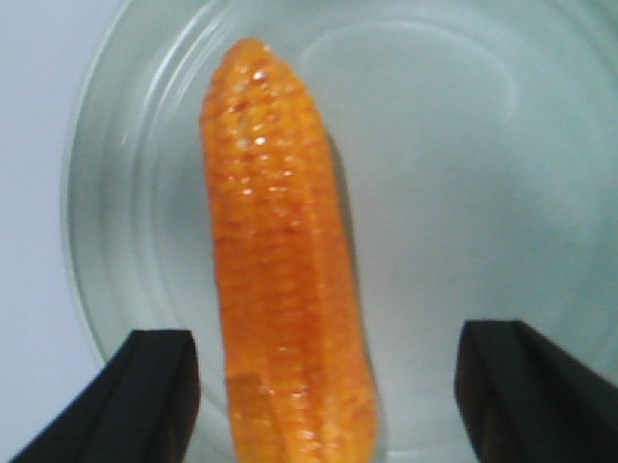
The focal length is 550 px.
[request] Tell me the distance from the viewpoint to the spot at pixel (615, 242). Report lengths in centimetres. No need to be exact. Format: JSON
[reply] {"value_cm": 15}
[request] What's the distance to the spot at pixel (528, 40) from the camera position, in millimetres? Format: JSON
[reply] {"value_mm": 157}
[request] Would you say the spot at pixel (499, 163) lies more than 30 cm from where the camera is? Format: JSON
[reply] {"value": false}
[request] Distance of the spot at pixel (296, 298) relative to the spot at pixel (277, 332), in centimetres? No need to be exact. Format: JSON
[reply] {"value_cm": 1}
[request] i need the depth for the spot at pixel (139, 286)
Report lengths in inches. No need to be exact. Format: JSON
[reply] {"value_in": 8}
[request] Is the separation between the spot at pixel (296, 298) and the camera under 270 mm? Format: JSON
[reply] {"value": true}
